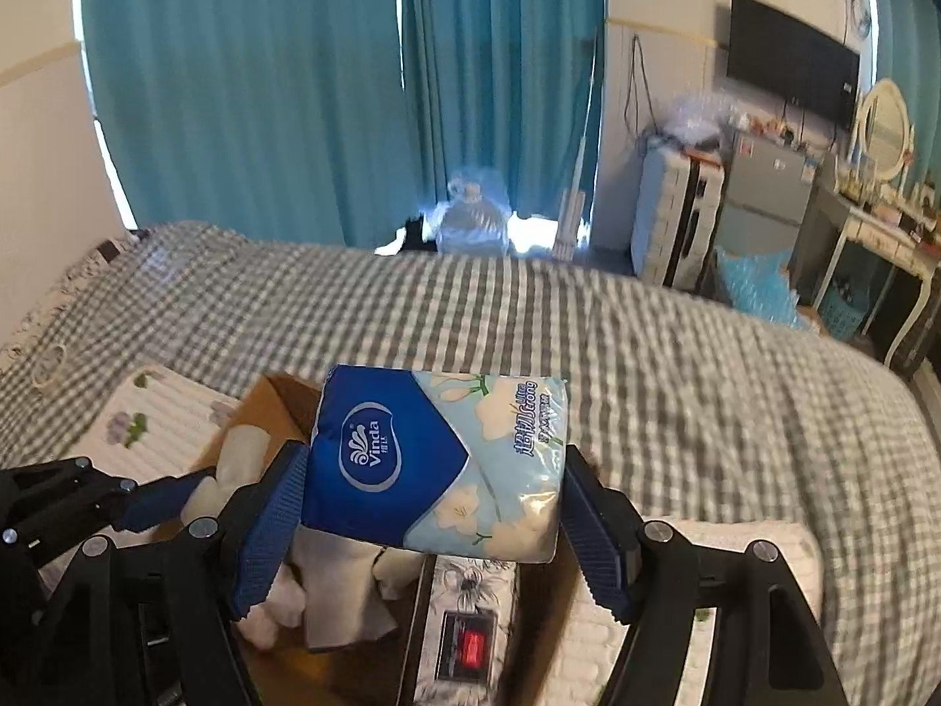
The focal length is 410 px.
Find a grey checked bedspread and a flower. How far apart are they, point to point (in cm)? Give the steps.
Grey checked bedspread: at (714, 414), depth ≈ 30.6 cm
Flower: at (455, 512), depth ≈ 9.6 cm
Difference across the image ≈ 26.0 cm
Depth difference = 30.6 − 9.6 = 21.0 cm
Distance = √(difference across the image² + depth difference²) = √(26.0² + 21.0²) = 33.4 cm
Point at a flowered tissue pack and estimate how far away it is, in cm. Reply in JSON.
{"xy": [444, 464], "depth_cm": 10.1}
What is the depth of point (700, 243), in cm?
131.2
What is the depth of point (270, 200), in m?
1.153
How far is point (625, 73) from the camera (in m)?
1.351
